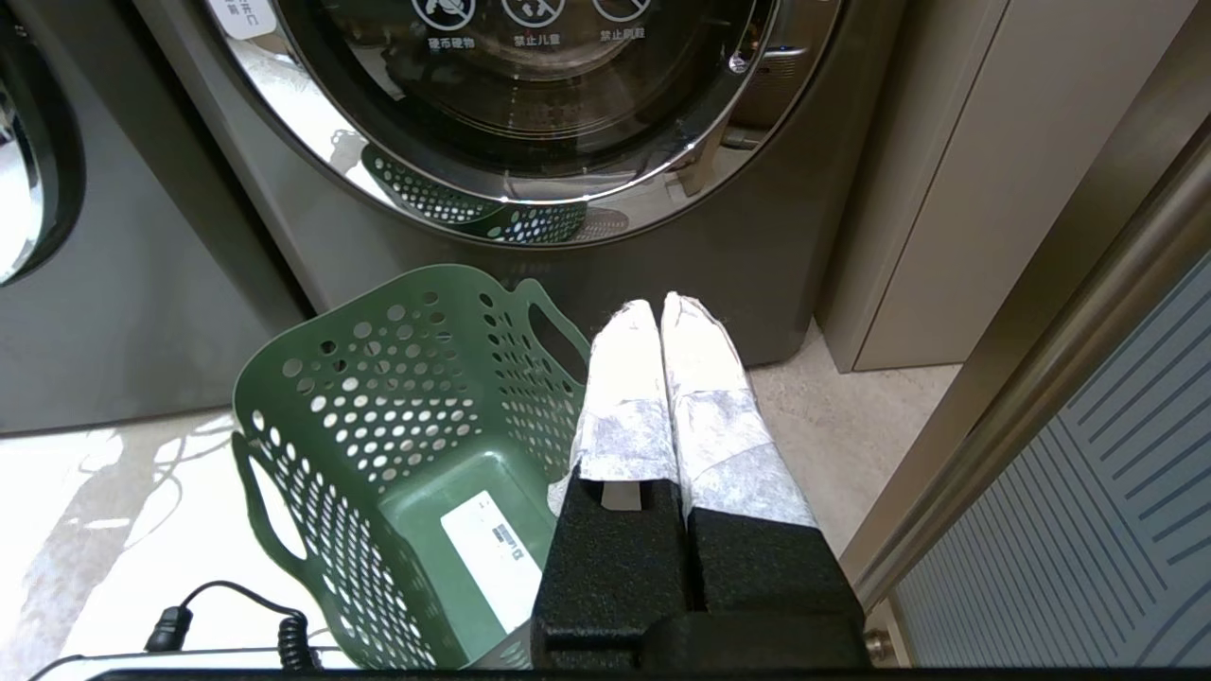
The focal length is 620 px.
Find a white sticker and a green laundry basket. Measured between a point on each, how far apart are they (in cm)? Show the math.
White sticker: at (494, 554), depth ≈ 73.4 cm
Green laundry basket: at (410, 400), depth ≈ 72.2 cm
Gap in the image plane ≈ 20.9 cm
Depth gap = 73.4 - 72.2 = 1.2 cm
Total distance = sqrt(gap in the image plane^2 + depth gap^2) = sqrt(20.9^2 + 1.2^2) = 20.9 cm
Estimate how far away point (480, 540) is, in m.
0.746
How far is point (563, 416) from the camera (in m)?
0.612
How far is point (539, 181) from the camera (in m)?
0.603
